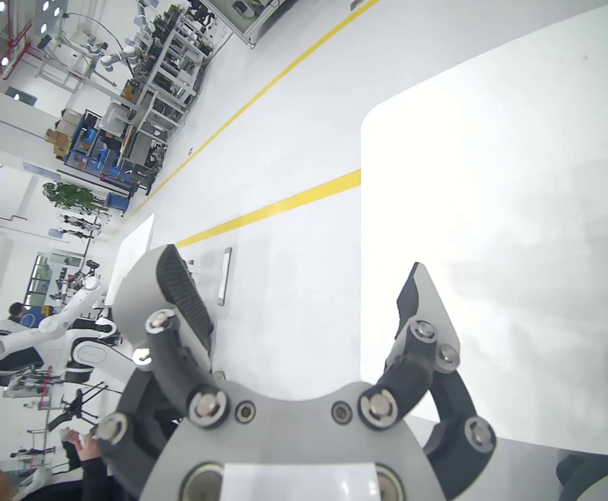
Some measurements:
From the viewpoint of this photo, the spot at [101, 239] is 6.0 metres away.
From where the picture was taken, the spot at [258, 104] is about 2.2 metres away.
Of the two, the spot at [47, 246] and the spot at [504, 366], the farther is the spot at [47, 246].
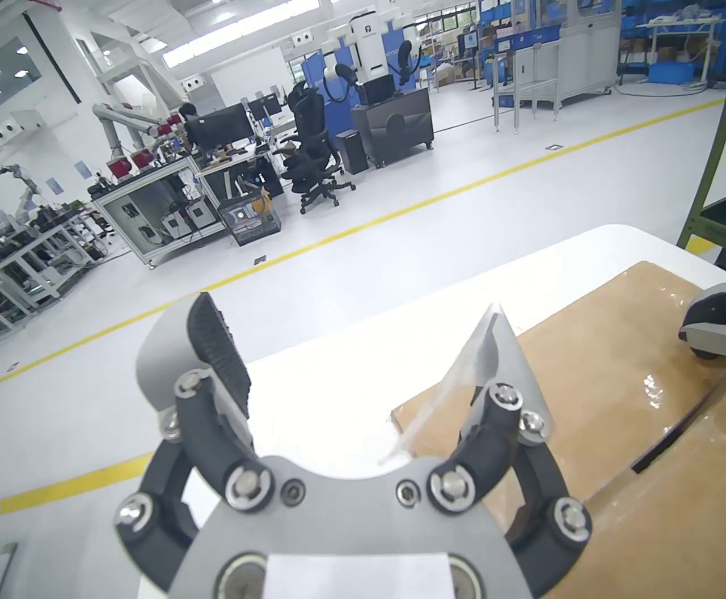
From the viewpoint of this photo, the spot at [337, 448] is 0.4 metres away.
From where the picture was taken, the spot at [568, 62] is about 2.8 metres away.
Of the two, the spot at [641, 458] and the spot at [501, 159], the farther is the spot at [501, 159].
